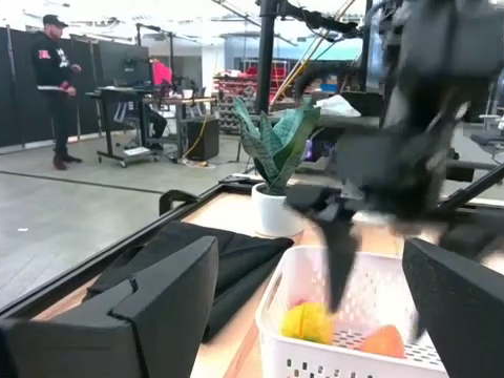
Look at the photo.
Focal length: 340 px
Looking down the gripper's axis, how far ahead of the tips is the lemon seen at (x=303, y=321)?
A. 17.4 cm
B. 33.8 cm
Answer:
A
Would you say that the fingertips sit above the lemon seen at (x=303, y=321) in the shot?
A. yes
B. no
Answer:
A
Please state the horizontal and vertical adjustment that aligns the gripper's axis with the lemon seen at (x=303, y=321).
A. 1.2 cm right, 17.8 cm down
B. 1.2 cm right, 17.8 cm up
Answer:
A
